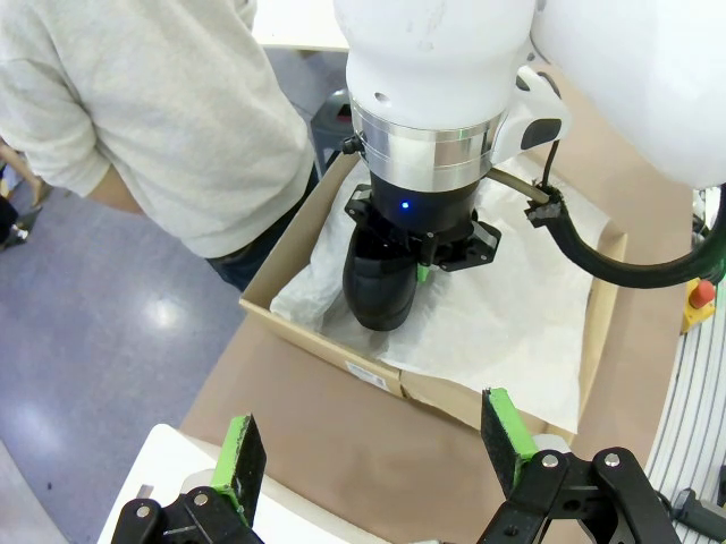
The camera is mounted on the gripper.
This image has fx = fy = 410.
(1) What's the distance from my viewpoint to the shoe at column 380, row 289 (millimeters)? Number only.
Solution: 362
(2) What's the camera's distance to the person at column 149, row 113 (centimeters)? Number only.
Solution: 48.9
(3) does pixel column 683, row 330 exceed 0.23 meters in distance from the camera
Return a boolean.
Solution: true
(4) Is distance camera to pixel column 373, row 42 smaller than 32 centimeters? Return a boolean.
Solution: true
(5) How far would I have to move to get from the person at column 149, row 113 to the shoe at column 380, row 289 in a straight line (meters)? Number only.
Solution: 0.415
